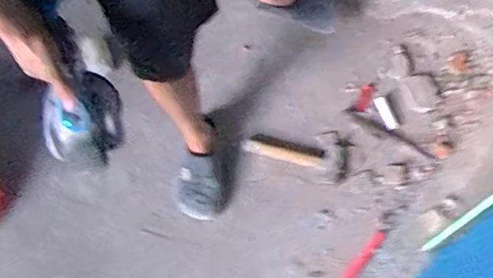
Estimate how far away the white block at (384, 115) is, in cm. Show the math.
Edge pixels: (378, 97), (393, 129)
Physical size ~ 8.5 cm
Size in pixels = sqrt((393 - 378)**2 + (129 - 97)**2) = 35 px
Focal length ~ 490 px
Distance from the camera = focal length * physical size / size in pixels = 490 * 8.5 / 35 = 119.0 cm
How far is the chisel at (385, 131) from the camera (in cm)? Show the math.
Edge pixels: (345, 113), (433, 154)
Physical size ~ 22.3 cm
Size in pixels = sqrt((433 - 345)**2 + (154 - 113)**2) = 97 px
Distance from the camera = focal length * physical size / size in pixels = 490 * 22.3 / 97 = 112.6 cm
